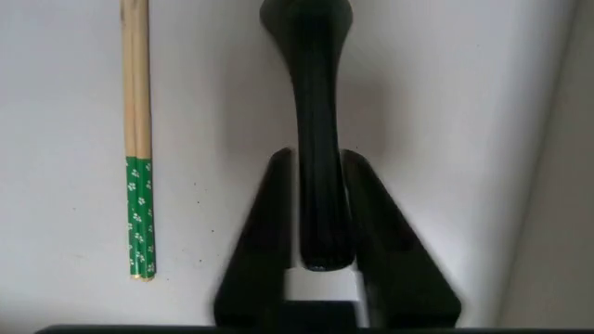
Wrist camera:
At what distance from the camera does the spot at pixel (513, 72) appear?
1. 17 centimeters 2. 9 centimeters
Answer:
1.
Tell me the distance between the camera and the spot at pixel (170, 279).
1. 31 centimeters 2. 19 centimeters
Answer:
2.
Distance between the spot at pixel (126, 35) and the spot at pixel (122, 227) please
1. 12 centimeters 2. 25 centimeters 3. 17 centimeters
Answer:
1.
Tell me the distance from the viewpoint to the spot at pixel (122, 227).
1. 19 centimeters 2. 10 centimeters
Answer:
1.
